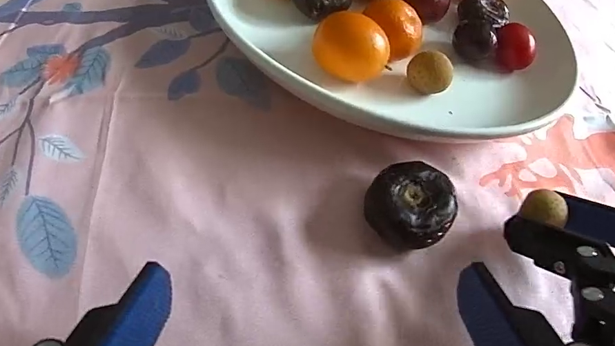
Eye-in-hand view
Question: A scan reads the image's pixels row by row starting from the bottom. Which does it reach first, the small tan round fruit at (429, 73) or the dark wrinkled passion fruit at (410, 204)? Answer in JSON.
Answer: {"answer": "the dark wrinkled passion fruit"}

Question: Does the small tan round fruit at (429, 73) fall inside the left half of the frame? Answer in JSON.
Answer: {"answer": "no"}

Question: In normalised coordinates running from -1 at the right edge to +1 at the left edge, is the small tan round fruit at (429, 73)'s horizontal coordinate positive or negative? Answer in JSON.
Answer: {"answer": "negative"}

